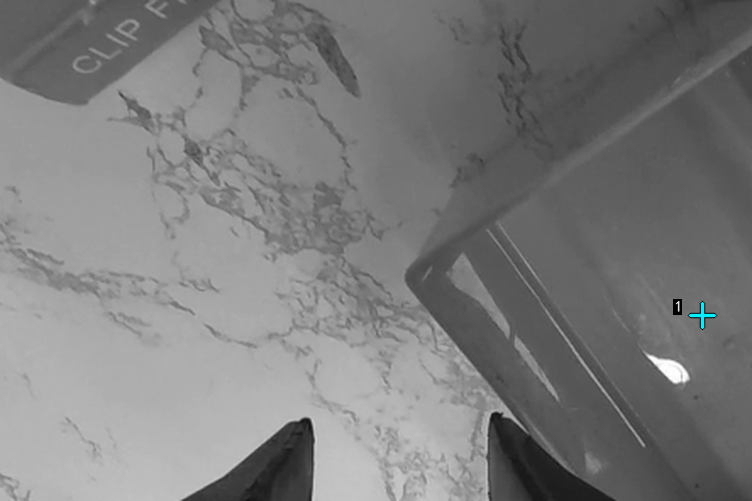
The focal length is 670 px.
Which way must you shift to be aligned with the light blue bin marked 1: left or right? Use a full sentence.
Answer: In the photo, the light blue bin marked 1 is found to the right of the gripper.
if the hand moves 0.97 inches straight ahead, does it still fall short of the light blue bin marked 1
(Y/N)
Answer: Y
